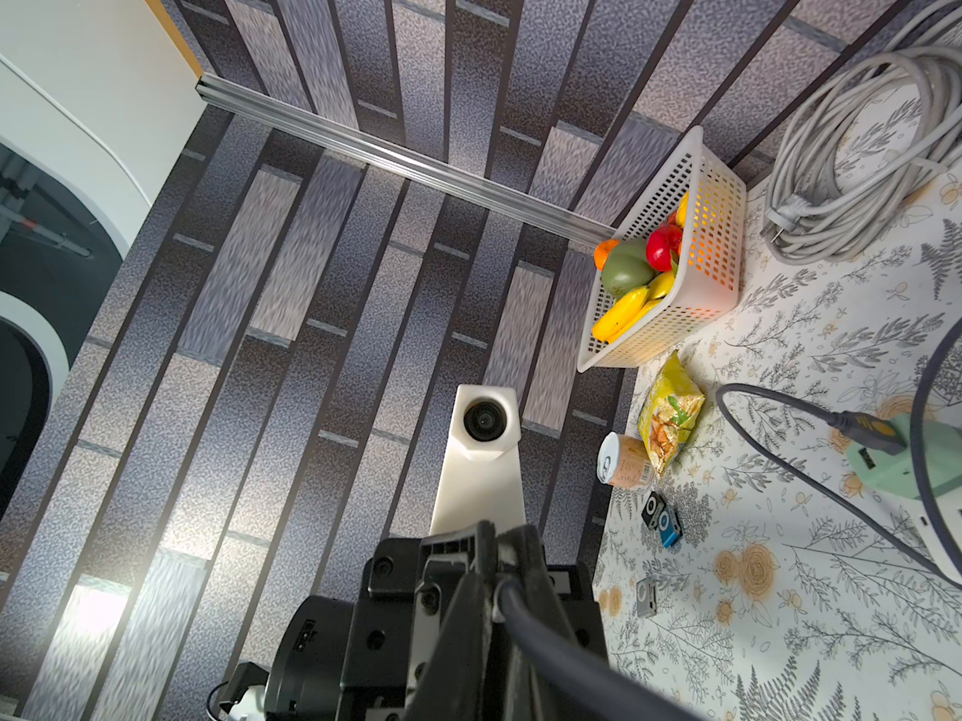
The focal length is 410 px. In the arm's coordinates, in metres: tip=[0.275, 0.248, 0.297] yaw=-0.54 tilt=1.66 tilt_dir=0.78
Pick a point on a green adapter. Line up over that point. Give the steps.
Green adapter: at (959, 461)
Where the gripper would land: right of the image
Offset right in the image ≈ 0.058 m (measured in the arm's xy plane; from this camera angle, the point appears left of the landing spot)
Offset up in the image ≈ 0.129 m
Image right, in the arm's axes = (cos(yaw), sin(yaw)) = (cos(-0.54), sin(-0.54)) = (0.858, -0.514)
Image up, in the arm's axes = (-sin(yaw), cos(yaw)) = (0.514, 0.858)
Move = offset right × image right + offset up × image up = 0.058 × (0.858, -0.514) + 0.129 × (0.514, 0.858) = (0.116, 0.081) m
New position = tip + move = (0.275, 0.248) + (0.116, 0.081) = (0.391, 0.329) m
Distance to move = √(0.116² + 0.081²) = 0.141 m
Already lined up (within 0.02 m)? 0.141 ≥ 0.02, so no
